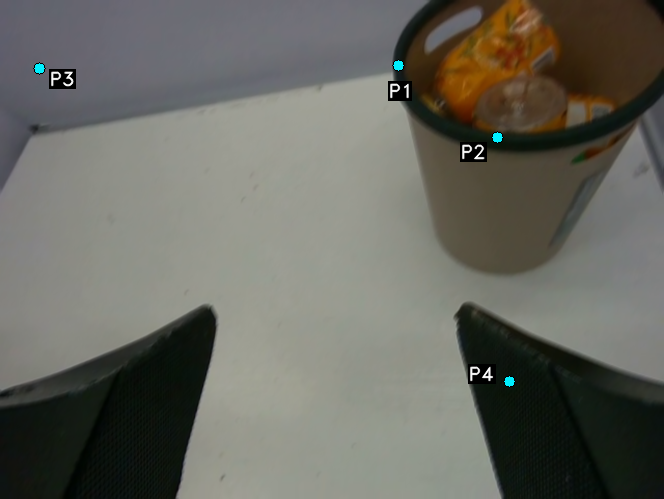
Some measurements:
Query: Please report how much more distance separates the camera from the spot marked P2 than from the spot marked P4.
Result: approximately 6.2 inches
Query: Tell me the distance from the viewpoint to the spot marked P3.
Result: approximately 29.9 inches
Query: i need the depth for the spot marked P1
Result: approximately 12.5 inches
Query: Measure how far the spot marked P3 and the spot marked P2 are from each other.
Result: approximately 34.6 inches
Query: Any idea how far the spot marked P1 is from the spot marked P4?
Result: approximately 10.9 inches
